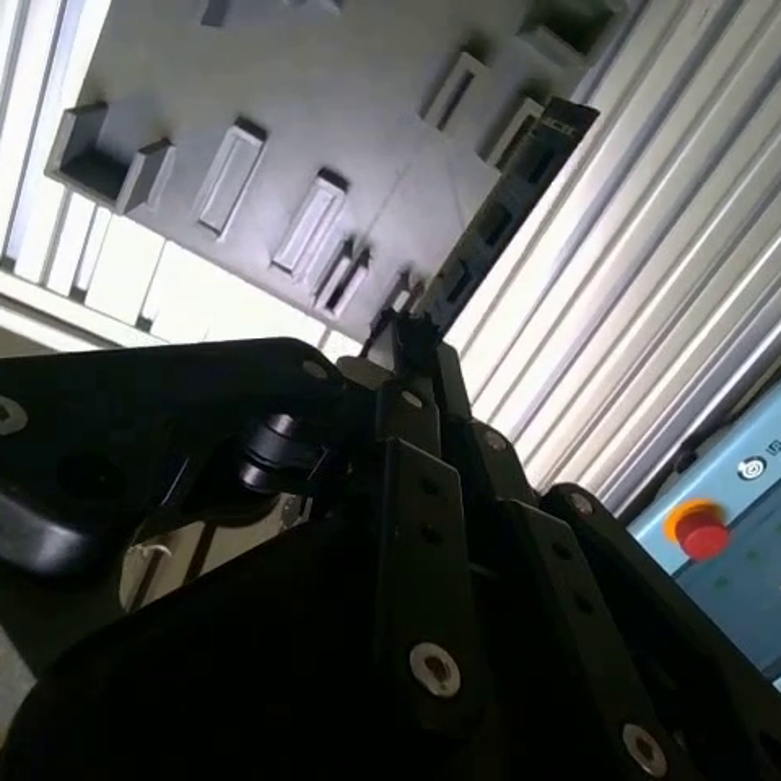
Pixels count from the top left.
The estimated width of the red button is 27 millimeters.
